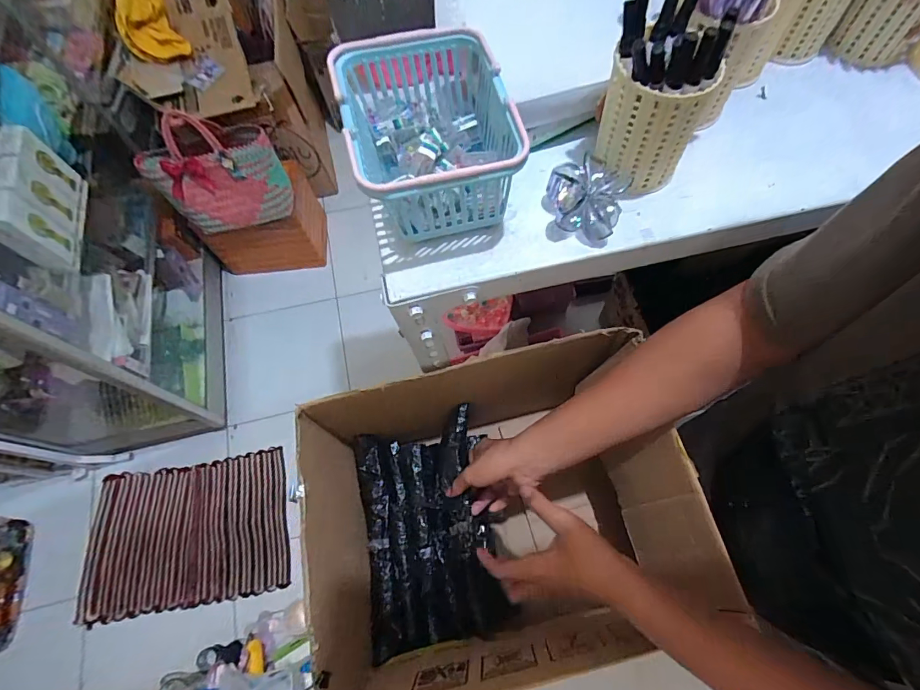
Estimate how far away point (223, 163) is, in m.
1.17
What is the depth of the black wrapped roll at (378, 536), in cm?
58.6
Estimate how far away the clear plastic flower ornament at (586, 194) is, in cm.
38.9
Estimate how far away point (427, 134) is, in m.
0.33
